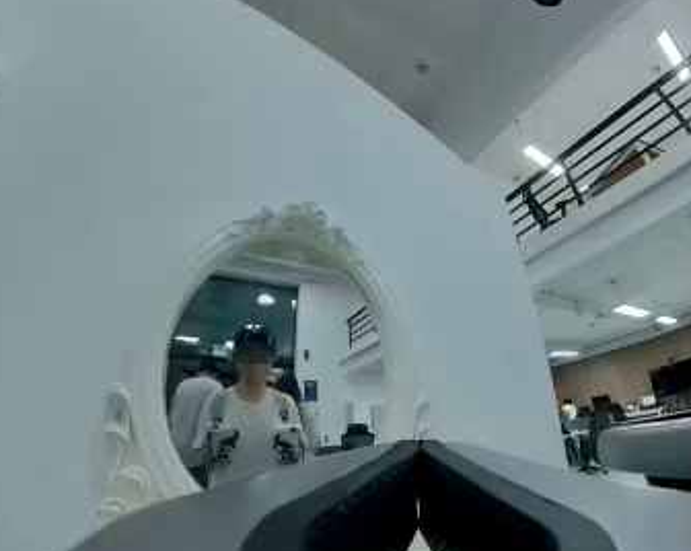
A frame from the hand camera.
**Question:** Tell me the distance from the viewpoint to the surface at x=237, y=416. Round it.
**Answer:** ~57 cm

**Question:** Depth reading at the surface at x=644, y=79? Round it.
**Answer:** ~273 cm

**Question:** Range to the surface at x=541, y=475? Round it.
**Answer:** ~6 cm

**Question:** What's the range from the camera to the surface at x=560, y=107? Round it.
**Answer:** ~356 cm

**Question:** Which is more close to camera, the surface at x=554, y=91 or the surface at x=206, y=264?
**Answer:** The surface at x=206, y=264

